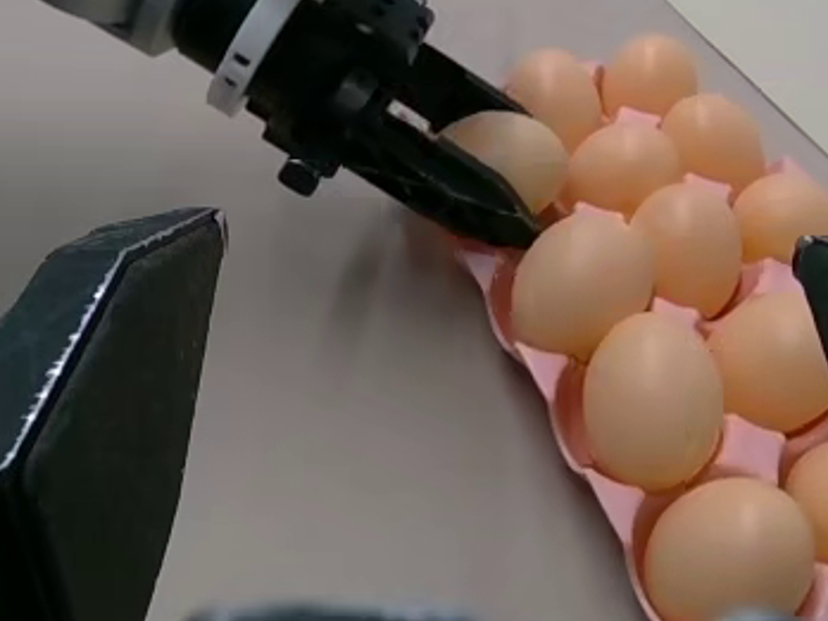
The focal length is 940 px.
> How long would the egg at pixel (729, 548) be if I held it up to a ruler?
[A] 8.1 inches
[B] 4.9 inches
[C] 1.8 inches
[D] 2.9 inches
[C]
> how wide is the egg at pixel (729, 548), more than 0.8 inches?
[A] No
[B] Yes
[B]
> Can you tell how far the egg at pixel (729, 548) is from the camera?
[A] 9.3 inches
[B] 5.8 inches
[A]
